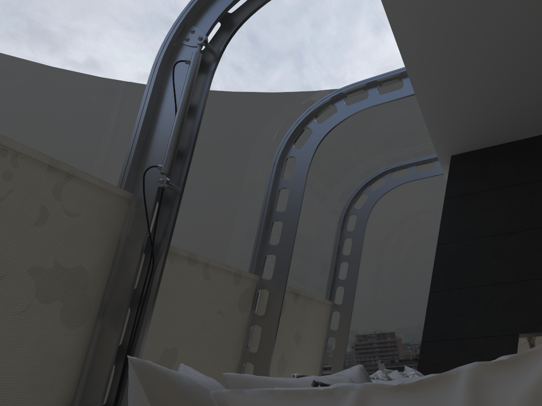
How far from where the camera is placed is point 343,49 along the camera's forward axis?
11.8 feet

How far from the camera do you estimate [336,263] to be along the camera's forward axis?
18.6 feet

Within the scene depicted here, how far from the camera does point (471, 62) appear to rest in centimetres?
326

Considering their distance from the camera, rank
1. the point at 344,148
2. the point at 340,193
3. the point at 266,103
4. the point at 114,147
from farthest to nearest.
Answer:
the point at 340,193 → the point at 344,148 → the point at 266,103 → the point at 114,147

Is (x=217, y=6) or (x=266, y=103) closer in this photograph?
(x=217, y=6)

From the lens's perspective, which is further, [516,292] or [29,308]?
[516,292]

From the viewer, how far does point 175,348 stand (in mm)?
3028

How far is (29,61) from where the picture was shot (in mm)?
2086

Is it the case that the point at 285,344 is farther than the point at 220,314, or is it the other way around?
the point at 285,344

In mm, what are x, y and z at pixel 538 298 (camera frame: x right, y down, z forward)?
(2262, 809, 3976)

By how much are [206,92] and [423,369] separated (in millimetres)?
3123

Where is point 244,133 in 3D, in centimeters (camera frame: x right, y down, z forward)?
(-21, -55, 368)

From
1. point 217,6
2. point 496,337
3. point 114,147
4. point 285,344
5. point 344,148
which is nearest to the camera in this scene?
point 114,147

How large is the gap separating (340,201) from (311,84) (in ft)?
6.59

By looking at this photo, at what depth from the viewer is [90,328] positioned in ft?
7.91

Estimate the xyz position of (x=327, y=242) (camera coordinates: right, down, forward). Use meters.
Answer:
(0.65, 0.46, 5.42)

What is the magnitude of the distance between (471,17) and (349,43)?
933 millimetres

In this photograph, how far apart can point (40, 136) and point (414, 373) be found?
2393 millimetres

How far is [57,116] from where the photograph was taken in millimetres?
2230

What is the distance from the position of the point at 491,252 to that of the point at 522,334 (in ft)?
2.43

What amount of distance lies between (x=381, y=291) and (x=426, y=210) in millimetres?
1077

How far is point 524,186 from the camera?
4.28 meters

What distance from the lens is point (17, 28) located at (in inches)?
79.9
